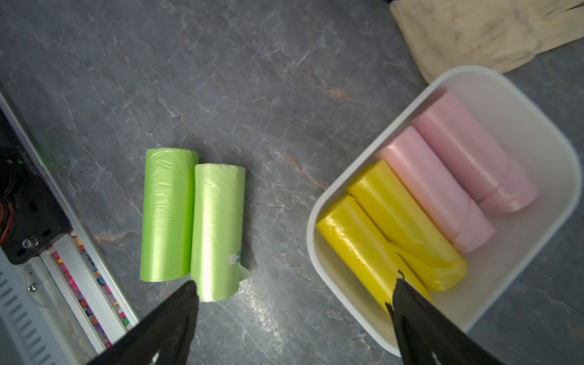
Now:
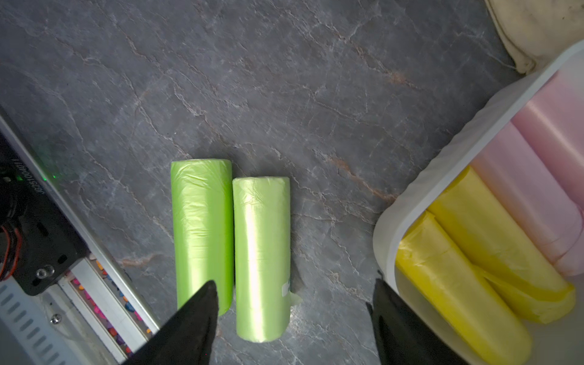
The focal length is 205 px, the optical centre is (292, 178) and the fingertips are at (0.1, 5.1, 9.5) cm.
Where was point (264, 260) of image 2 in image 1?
[215, 231]
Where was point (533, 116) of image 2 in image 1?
[430, 123]
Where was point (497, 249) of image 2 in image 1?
[402, 225]
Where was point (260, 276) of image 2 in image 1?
[211, 244]
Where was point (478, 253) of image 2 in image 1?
[390, 229]
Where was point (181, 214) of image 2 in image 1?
[149, 191]
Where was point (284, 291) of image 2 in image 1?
[232, 260]
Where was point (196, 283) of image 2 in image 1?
[157, 250]
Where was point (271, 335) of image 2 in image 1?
[217, 296]
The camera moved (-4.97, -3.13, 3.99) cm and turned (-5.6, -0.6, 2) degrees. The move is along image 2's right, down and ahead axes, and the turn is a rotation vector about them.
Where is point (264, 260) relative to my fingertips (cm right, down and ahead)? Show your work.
Match in image 1: (215, 231)
Lens distortion: small
With the camera's turn undone = (215, 231) rotated by (5.6, 0.6, -2) degrees = (220, 212)
Parallax in y = 212 - 260 = -48 px
Pixels from centre = 212 - 178 = 34 px
Depth = (focal length × move down - pixels from centre × move ahead) / parallax = (205 × (-3.13) - 34 × 3.99) / (-48) = (-641.65 - 135.66) / (-48) = -777.31 / (-48) = 16.2 cm
Right of the camera ≈ -2.3 cm
Down from the camera ≈ 6.1 cm
Offset = (right, down, depth) - fingertips = (-2.3, 6.1, 16.2) - (0.1, 5.1, 9.5) = (-2.4, 1.0, 6.7) cm
Between the fingers? no
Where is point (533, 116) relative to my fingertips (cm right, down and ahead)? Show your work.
Match in image 1: (430, 123)
Lens distortion: small
With the camera's turn undone = (430, 123) rotated by (5.6, 0.6, -2) degrees = (435, 95)
Parallax in x = 435 - 533 = -98 px
Pixels from centre = 435 - 292 = 143 px
Depth = (focal length × move right - pixels from centre × move ahead) / parallax = (205 × (-4.97) - 143 × 3.99) / (-98) = (-1018.85 - 570.57) / (-98) = -1589.42 / (-98) = 16.2 cm
Right of the camera ≈ 19.1 cm
Down from the camera ≈ -4.6 cm
Offset = (right, down, depth) - fingertips = (19.1, -4.6, 16.2) - (0.1, 5.1, 9.5) = (19.0, -9.7, 6.7) cm
Between the fingers? no
